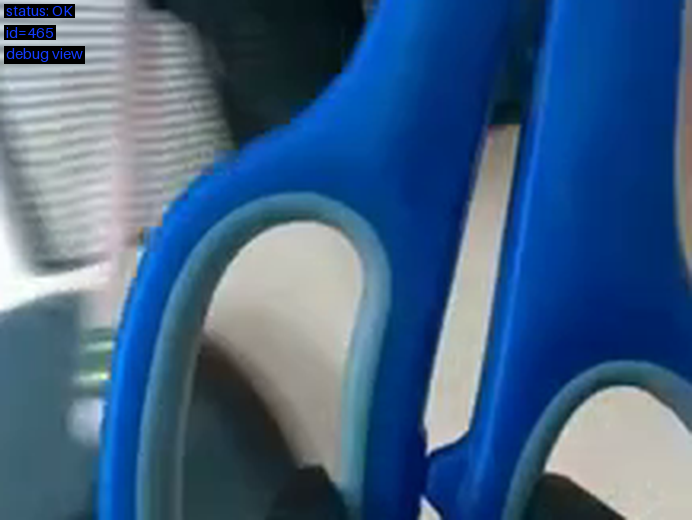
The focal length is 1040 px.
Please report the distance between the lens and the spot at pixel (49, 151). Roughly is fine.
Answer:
approximately 32 centimeters
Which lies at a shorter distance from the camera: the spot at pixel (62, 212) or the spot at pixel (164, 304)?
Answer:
the spot at pixel (164, 304)
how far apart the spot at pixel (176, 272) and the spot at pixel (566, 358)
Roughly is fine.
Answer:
approximately 4 centimeters
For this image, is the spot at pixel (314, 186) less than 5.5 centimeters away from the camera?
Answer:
no
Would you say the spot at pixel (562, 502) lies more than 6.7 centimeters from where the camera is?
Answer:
yes
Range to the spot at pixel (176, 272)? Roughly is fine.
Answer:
approximately 11 centimeters
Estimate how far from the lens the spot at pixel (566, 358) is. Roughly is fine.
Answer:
approximately 10 centimeters
